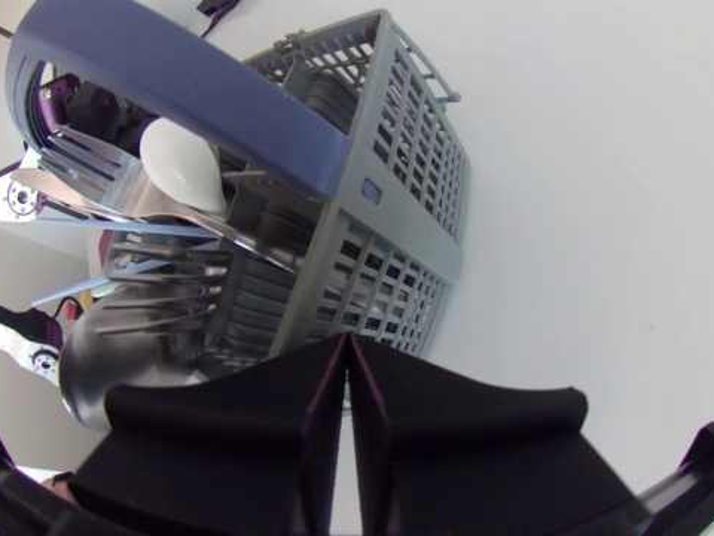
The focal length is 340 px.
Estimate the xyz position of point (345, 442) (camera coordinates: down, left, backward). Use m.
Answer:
(0.112, 0.007, -0.196)

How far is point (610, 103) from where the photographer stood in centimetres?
15.1

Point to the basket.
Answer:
(388, 209)

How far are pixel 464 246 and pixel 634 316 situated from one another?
107 millimetres

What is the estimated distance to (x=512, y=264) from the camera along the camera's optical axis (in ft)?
0.564

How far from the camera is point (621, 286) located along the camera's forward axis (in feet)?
0.438

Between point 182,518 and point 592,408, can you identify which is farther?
point 592,408

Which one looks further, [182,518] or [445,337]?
[445,337]

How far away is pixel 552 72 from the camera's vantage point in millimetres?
179

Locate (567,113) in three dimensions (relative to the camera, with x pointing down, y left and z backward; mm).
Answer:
(-96, -135, -169)

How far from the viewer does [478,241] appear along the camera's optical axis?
0.187 metres

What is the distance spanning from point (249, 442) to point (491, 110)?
0.233 meters

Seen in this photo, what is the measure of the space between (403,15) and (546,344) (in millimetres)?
336

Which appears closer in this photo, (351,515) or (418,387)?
(418,387)

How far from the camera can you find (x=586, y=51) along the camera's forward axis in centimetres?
16.4

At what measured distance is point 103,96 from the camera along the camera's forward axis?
210mm

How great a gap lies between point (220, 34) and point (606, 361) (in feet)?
3.169

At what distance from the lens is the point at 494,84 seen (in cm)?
20.4
